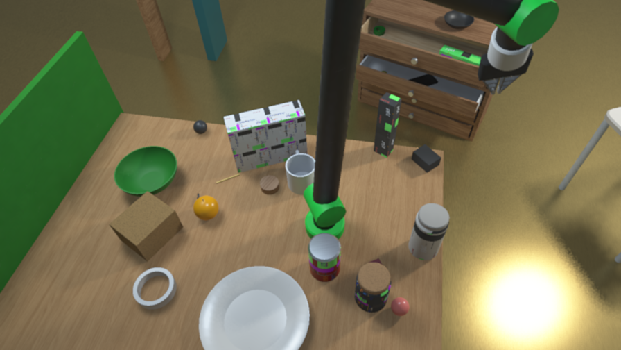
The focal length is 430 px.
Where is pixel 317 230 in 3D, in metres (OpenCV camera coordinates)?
(0.016, 0.140, 1.087)

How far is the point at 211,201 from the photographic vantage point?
3.707ft

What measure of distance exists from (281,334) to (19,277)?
0.673 meters

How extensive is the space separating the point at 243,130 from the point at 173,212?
27.2cm

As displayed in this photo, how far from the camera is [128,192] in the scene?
3.797 ft

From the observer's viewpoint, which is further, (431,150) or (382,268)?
(431,150)

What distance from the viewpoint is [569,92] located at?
239.1cm

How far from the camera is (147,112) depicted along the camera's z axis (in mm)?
2416

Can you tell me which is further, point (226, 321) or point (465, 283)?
point (465, 283)

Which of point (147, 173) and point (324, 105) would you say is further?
point (147, 173)

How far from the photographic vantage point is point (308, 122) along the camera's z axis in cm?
231.8

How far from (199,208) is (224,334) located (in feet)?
1.059

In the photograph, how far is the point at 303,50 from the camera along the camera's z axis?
2.719 meters

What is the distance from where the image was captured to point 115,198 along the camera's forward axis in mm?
1218

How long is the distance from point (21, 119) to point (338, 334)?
0.906 m

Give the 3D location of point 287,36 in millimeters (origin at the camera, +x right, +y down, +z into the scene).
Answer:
(-146, -899, 2818)

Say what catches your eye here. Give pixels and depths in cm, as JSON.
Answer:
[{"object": "box", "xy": [147, 226], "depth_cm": 106.1}, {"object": "mug", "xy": [299, 168], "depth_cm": 123.5}, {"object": "bowl", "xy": [146, 171], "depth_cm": 126.9}, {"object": "ball", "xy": [400, 306], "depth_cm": 95.4}]

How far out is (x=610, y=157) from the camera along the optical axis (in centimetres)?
209.4
